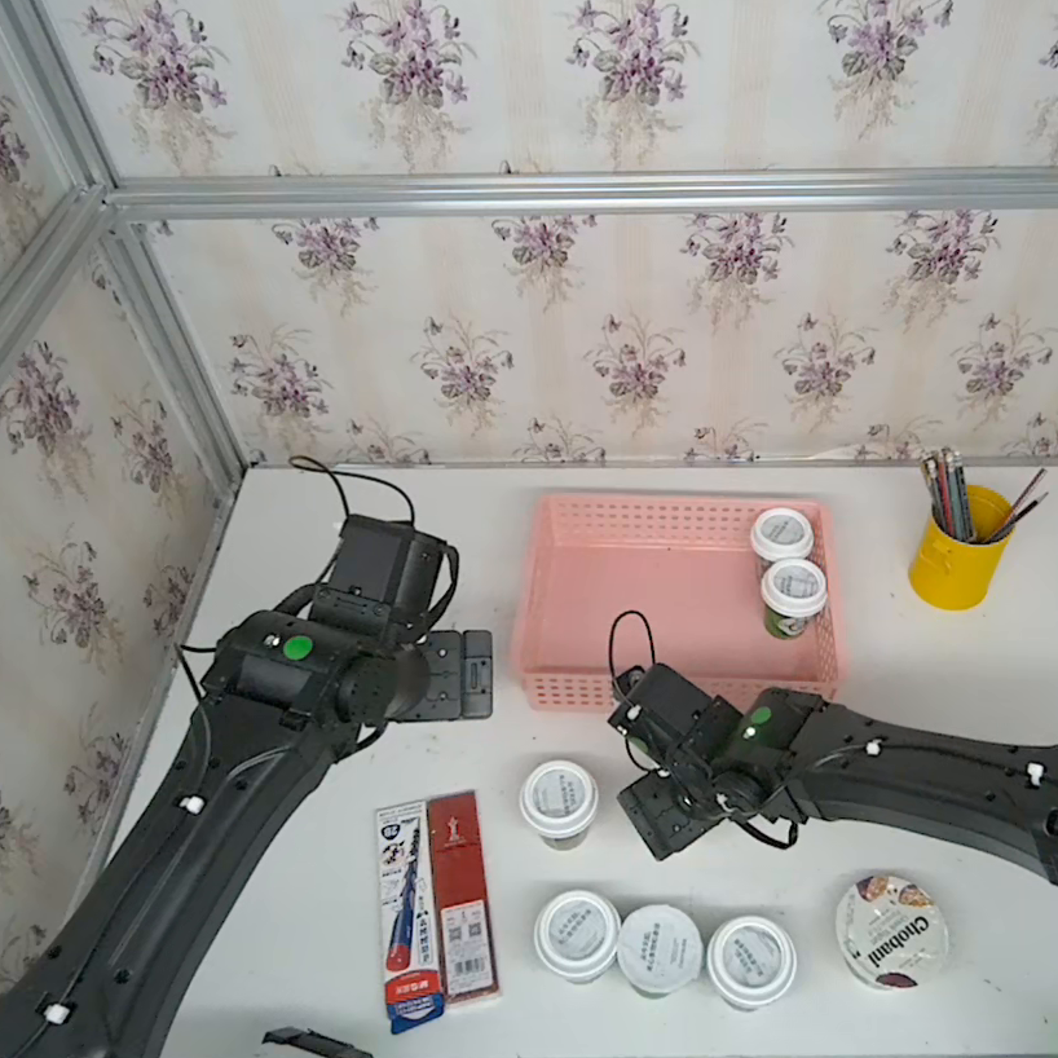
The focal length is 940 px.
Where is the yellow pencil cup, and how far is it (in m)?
(944, 572), 1.030 m
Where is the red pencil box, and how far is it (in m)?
(466, 928), 0.843 m
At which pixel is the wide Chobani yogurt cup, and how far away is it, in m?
(893, 931), 0.808 m
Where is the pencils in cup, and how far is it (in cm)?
(950, 488), 101.0 cm
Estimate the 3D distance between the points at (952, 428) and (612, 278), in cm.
49.6
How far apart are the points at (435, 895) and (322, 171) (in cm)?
72.7
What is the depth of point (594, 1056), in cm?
79.0
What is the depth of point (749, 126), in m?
0.950
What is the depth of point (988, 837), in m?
0.520
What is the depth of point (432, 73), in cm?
89.8
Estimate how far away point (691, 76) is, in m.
0.912
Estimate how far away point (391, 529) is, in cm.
57.6
